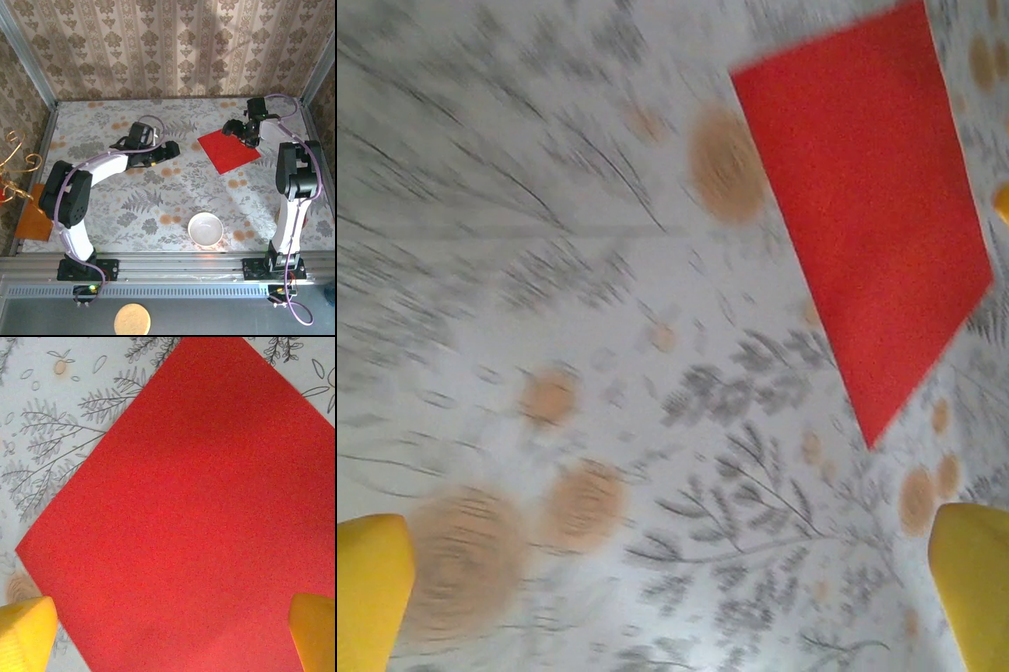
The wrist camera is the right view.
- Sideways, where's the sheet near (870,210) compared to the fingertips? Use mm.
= 109 to the right
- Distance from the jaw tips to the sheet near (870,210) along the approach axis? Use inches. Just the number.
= 8.6
